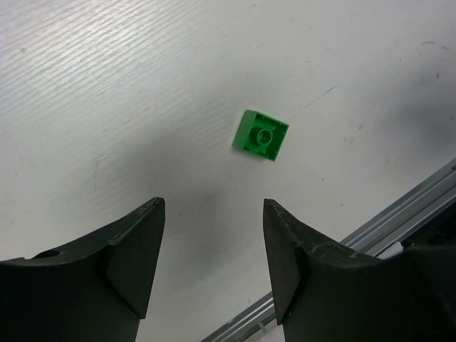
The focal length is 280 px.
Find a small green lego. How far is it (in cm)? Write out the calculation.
Location: (260, 135)
Opposite edges: (239, 126), (281, 143)
Span in pixels = sqrt((281 - 239)**2 + (143 - 126)**2) = 45 px
True span ~ 3.6 cm
Depth = focal length * true span / span in pixels = 280 * 3.6 / 45 = 22.4 cm
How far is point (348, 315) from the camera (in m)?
0.055
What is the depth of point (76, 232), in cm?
21.7
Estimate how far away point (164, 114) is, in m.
0.212
